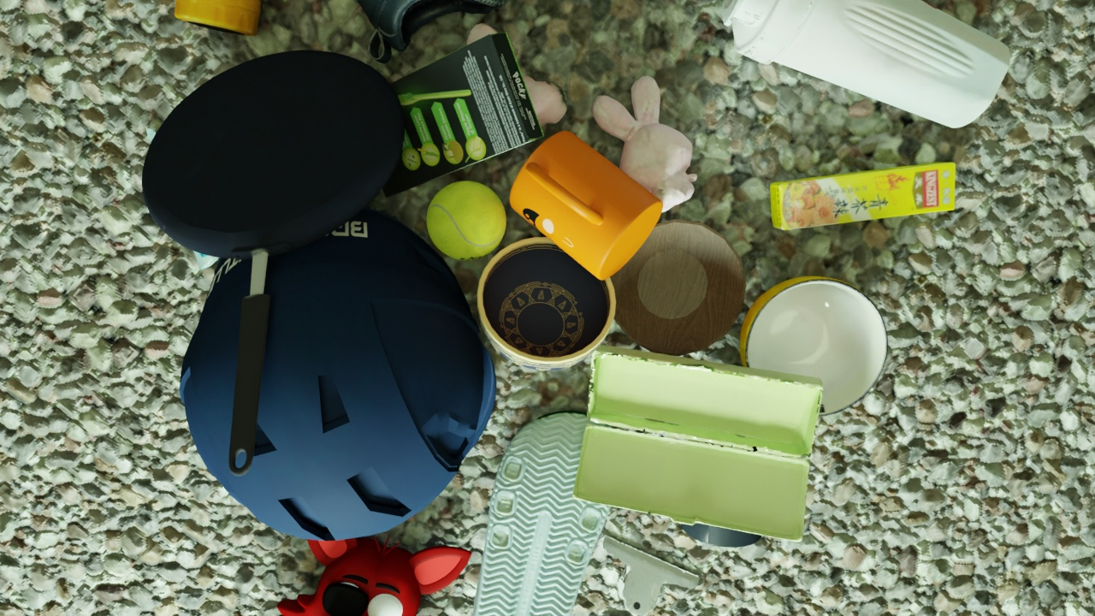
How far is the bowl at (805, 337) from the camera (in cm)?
66.8
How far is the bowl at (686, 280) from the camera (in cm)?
67.7
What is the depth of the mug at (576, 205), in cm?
60.8
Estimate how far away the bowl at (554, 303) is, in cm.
65.8
